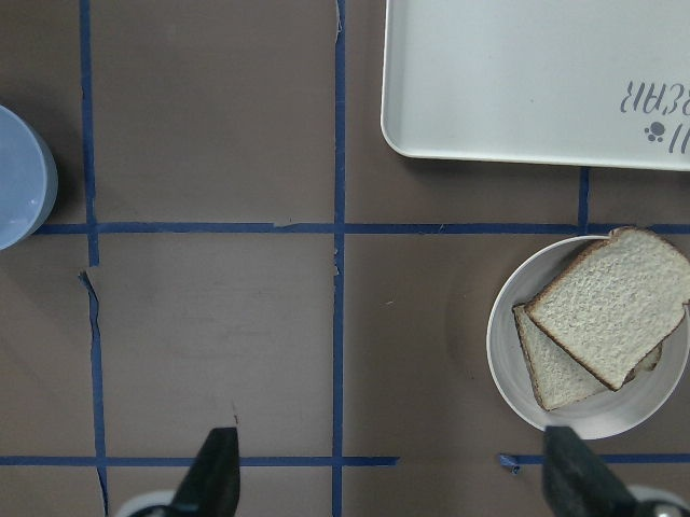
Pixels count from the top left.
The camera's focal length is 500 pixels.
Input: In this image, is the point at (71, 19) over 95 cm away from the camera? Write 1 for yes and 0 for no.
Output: 0
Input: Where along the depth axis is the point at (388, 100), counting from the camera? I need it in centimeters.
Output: 47.6 cm
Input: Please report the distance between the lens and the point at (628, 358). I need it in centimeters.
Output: 45.9 cm
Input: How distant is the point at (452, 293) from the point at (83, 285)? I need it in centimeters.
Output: 36.4 cm
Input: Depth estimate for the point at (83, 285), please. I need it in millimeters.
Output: 490 mm
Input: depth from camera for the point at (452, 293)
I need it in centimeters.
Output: 49.9 cm
